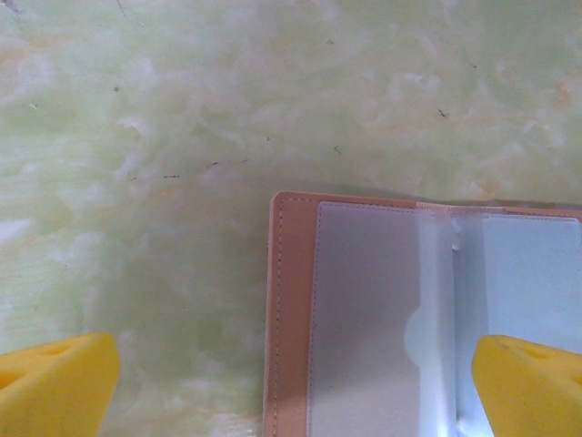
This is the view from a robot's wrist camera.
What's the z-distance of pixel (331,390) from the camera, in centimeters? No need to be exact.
14 cm.
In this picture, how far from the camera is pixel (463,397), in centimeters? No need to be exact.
14 cm.
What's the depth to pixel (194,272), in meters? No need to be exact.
0.13 m.
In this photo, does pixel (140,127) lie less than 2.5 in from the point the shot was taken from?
No.
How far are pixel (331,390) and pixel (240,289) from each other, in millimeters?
53 mm.
